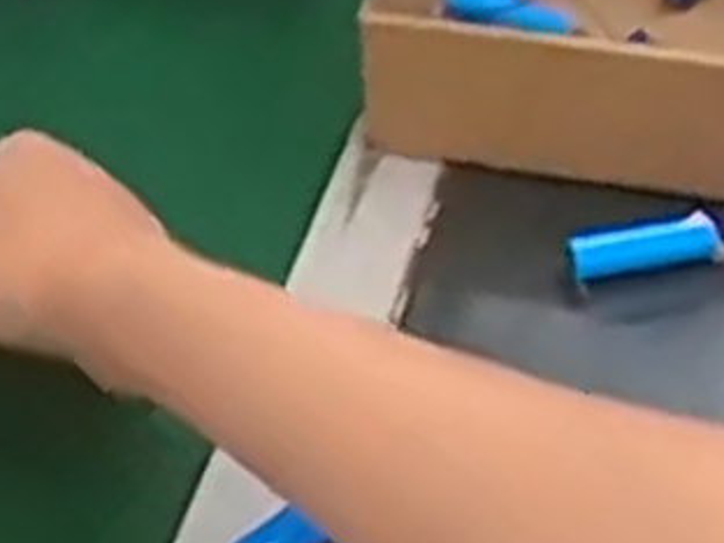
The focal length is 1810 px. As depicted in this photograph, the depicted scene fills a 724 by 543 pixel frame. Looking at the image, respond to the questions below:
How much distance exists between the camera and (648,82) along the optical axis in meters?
0.596

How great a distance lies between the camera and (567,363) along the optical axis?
0.590 m

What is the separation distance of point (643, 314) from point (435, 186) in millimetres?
91

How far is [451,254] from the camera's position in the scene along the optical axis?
0.606m

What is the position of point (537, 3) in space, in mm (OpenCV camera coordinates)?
(67, -102, 687)

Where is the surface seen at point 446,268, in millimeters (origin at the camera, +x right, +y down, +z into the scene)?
(28, -1, 604)

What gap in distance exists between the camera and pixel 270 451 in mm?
421

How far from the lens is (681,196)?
0.618m

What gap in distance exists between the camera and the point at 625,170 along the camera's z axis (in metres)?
0.621

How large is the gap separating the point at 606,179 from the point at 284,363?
255 mm

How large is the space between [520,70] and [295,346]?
0.239 meters

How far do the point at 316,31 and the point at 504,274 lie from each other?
188 millimetres

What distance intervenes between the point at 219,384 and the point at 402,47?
9.03 inches

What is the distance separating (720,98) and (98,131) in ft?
0.996

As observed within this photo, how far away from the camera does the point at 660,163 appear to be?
61.5 centimetres

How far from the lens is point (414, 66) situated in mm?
621

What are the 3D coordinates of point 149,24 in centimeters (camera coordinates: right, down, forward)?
(-8.8, -10.3, 76.2)

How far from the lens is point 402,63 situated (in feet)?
2.041
